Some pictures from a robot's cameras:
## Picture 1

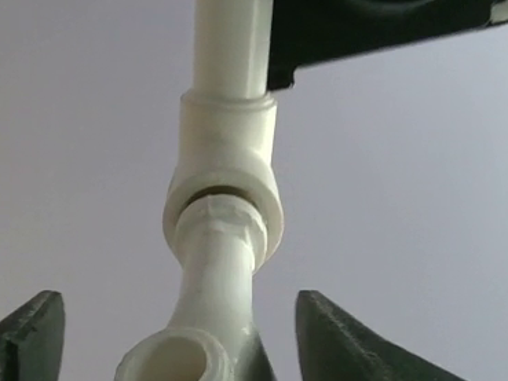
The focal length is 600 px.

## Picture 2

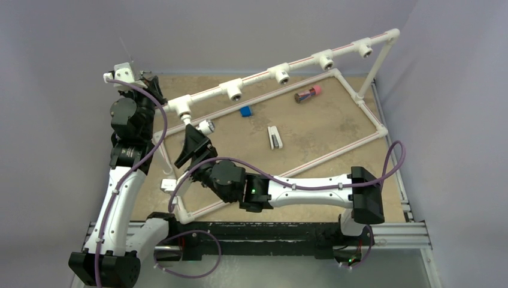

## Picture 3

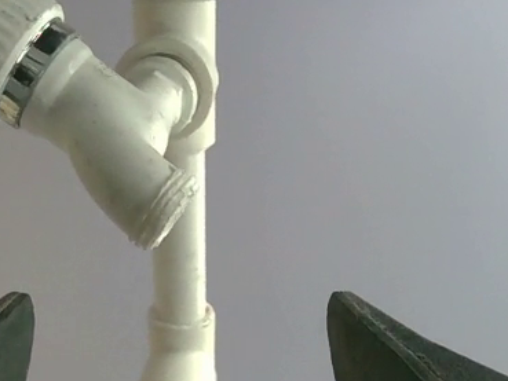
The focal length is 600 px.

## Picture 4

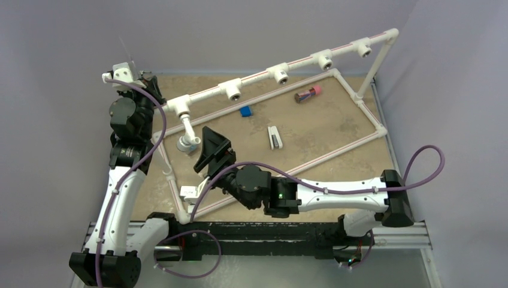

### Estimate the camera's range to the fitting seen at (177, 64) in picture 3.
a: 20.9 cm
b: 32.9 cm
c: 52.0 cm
a

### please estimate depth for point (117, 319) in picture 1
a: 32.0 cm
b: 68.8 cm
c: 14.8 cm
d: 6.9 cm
b

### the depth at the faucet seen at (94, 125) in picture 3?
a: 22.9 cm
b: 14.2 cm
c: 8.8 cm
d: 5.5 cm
b

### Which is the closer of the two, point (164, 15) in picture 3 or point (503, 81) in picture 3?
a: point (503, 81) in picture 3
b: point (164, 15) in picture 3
b

